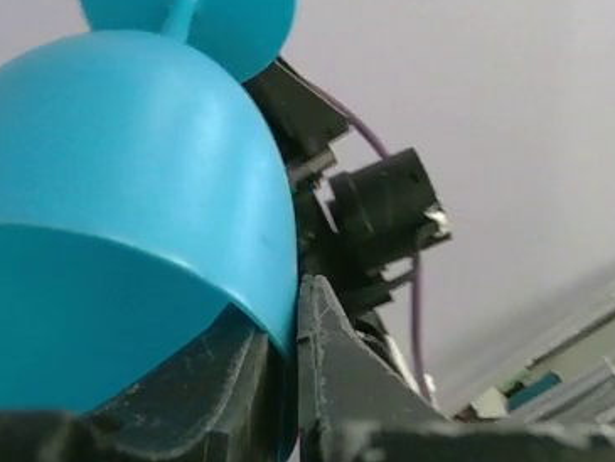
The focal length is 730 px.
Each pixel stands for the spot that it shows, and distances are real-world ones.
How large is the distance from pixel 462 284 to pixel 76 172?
823 millimetres

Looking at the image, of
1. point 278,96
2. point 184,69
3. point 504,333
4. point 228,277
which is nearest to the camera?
point 228,277

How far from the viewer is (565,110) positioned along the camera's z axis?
818mm

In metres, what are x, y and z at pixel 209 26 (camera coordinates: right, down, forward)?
(-0.032, -0.066, 0.235)

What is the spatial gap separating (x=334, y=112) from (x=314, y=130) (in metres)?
0.01

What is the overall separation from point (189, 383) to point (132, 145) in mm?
43

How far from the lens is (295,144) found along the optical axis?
0.31m

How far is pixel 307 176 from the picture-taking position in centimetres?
33.0

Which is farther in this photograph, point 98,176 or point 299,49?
point 299,49

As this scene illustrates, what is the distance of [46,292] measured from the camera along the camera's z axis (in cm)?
10.7

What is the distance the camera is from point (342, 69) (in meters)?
0.78

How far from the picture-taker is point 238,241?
11.3cm

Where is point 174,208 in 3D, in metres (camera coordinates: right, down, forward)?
(-0.020, -0.003, 0.108)

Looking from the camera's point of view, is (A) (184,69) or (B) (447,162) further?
(B) (447,162)

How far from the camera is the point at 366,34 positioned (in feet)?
2.52

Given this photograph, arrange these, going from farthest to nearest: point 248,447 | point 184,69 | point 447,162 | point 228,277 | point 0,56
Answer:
point 447,162 → point 0,56 → point 184,69 → point 228,277 → point 248,447

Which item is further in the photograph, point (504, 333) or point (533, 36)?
point (504, 333)

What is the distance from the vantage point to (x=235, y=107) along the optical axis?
0.14 metres

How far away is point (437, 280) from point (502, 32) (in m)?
0.30

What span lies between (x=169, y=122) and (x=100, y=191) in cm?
2.3

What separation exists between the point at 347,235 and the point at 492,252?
525 mm

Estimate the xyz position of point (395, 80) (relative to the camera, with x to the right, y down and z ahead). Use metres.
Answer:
(0.096, -0.164, 0.788)

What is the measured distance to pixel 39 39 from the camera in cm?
74.2
